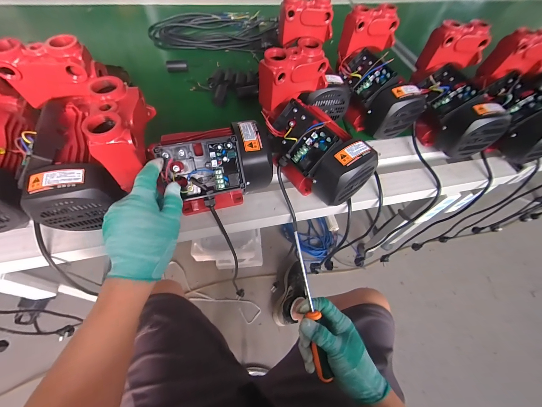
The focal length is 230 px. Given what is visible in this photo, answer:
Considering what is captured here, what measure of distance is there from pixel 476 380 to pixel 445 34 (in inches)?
47.13

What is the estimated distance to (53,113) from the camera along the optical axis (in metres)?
0.365

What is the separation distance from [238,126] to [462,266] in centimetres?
137.5

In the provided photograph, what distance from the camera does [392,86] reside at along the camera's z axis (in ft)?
1.641

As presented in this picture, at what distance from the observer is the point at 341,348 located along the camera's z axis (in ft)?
1.064

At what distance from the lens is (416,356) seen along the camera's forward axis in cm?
92.6

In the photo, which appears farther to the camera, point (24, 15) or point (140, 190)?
point (24, 15)

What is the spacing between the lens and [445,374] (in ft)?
2.908

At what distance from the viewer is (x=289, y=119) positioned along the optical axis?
440 mm

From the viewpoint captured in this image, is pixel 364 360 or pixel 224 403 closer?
pixel 364 360

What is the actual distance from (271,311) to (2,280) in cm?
84.0

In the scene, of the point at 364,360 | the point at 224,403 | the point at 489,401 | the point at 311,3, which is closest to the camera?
the point at 364,360

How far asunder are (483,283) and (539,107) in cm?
100.9

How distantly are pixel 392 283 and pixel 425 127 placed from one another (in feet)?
2.641

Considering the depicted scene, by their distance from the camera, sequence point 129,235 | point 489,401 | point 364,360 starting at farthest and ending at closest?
point 489,401 > point 364,360 > point 129,235

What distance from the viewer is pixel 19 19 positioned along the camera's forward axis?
1746 millimetres

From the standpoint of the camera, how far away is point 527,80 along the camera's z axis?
0.636 metres

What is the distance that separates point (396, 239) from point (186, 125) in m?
1.072

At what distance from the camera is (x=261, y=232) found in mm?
1169

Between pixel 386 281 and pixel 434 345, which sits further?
pixel 386 281

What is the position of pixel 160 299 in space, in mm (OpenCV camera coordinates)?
(-248, 214, 515)

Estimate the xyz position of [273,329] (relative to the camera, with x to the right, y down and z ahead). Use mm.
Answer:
(10, 538, 979)

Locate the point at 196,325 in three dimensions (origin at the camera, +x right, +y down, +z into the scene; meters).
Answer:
(-0.166, 0.270, 0.509)
